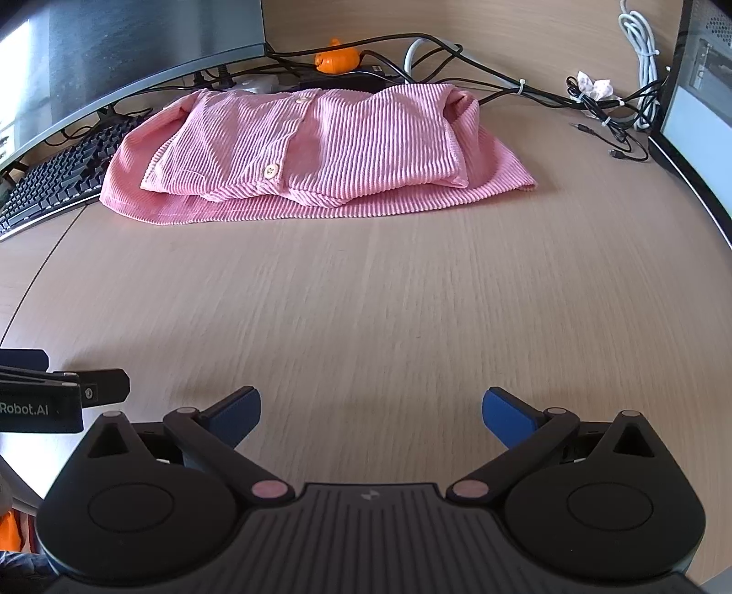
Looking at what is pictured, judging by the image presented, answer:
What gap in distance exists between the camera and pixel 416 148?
21.8 centimetres

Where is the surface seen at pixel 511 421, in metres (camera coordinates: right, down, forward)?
(0.044, 0.035, 0.099)

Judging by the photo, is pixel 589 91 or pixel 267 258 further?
pixel 589 91

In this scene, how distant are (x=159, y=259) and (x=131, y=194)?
10.3 centimetres

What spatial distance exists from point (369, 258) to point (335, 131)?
4.36 inches

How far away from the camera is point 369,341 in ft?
0.55

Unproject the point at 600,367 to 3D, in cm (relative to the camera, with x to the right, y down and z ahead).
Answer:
(12.0, 2.9, 15.0)

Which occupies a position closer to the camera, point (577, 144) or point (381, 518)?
point (381, 518)

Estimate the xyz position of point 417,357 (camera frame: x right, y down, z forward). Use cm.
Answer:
(2.2, 2.2, 16.0)

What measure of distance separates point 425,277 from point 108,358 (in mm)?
201

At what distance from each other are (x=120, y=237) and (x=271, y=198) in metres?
0.15

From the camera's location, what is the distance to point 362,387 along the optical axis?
0.15 metres

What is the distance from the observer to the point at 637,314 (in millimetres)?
167

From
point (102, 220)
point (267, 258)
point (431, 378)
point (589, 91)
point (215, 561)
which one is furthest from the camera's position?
point (589, 91)

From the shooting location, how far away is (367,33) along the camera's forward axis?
0.34 m

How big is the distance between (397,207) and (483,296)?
0.285 feet

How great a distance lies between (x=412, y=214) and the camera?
0.22 meters

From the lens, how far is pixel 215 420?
9.0cm

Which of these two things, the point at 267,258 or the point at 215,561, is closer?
the point at 215,561

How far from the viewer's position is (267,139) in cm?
23.2

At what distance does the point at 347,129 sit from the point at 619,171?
10.81 inches

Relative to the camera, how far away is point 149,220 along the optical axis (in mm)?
241

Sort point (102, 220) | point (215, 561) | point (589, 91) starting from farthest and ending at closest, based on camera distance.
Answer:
point (589, 91) → point (102, 220) → point (215, 561)
